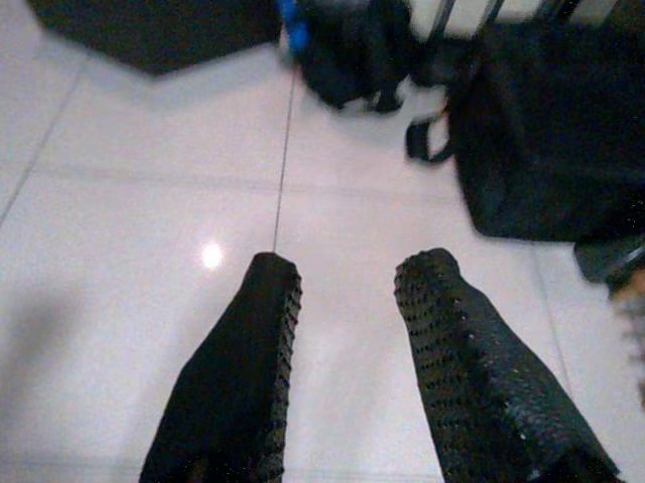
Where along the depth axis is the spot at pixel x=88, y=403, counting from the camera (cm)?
~65.8 cm.
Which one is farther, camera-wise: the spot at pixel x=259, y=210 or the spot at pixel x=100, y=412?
The spot at pixel x=259, y=210.
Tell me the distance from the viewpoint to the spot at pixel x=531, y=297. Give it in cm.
~82.0 cm.
